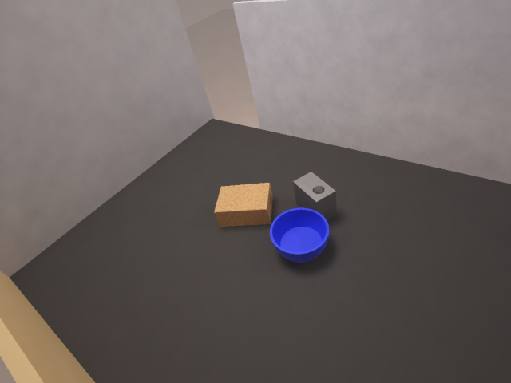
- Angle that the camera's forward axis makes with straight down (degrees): 48°
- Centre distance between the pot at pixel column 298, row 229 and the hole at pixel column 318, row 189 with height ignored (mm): 97 mm
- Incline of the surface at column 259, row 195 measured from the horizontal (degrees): 0°
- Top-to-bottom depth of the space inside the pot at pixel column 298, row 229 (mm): 43 mm
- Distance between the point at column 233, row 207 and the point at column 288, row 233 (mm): 136 mm
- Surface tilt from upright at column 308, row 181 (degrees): 90°
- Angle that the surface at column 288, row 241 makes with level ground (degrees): 0°
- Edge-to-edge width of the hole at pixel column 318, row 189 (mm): 25 mm
